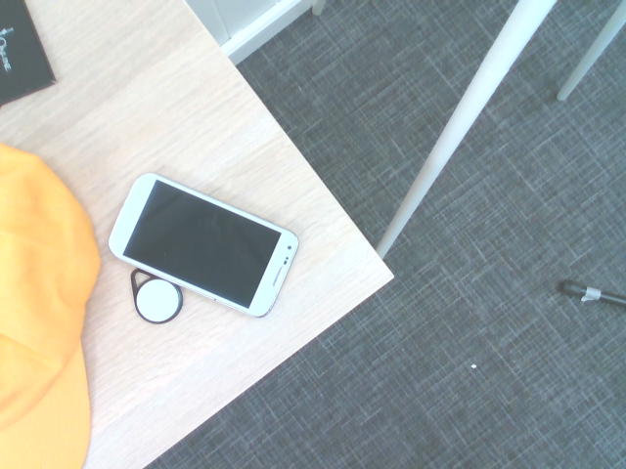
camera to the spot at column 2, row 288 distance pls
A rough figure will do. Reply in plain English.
The range from the camera to the spot at column 2, row 288 is 37 cm.
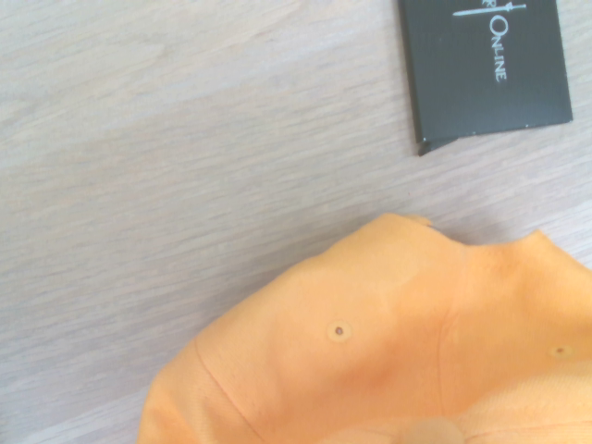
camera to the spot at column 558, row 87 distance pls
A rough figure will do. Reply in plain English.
The range from the camera to the spot at column 558, row 87 is 21 cm.
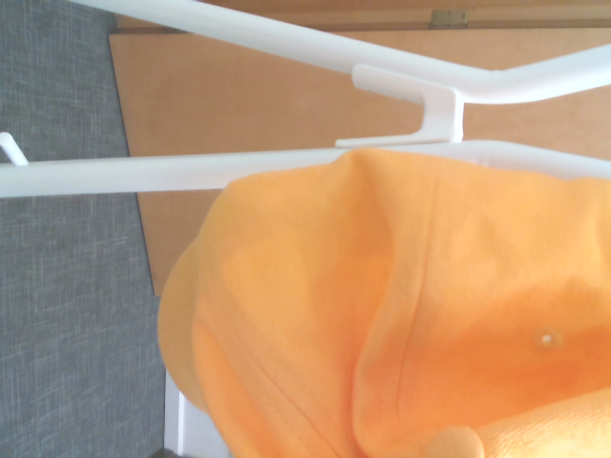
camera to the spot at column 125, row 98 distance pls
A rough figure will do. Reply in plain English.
The range from the camera to the spot at column 125, row 98 is 214 cm.
